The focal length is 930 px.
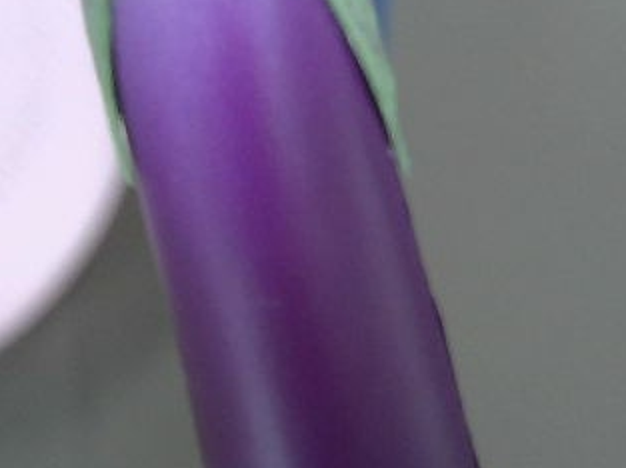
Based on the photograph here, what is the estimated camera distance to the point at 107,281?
0.293 metres

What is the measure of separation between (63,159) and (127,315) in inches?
2.06

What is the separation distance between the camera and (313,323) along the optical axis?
11.6 cm

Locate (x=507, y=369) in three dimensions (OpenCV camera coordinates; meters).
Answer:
(0.059, 0.041, 0.280)

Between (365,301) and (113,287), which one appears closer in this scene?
(365,301)

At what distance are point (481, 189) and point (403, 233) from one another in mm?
152

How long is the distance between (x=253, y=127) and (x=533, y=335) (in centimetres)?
18.4

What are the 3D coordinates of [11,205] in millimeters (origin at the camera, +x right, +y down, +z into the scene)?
(-93, -9, 287)

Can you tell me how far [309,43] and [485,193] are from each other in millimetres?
168

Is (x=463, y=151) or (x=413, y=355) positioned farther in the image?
(x=463, y=151)

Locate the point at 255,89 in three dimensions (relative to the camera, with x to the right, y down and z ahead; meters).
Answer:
(-0.007, -0.018, 0.117)

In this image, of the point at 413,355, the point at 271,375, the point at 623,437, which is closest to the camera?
the point at 271,375

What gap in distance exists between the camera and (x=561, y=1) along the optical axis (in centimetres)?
27.9

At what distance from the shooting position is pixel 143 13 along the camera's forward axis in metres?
0.121

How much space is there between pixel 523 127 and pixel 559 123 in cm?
1.1

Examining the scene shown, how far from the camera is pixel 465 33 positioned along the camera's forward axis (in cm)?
28.2

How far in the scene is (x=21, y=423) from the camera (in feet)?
0.971

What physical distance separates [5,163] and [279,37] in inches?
7.61

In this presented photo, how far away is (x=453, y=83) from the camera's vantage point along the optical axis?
282 mm

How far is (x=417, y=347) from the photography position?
0.142 m

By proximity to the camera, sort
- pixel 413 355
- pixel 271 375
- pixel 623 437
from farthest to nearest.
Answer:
pixel 623 437
pixel 413 355
pixel 271 375

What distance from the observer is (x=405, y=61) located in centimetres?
28.4

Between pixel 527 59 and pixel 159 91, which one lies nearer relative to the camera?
pixel 159 91
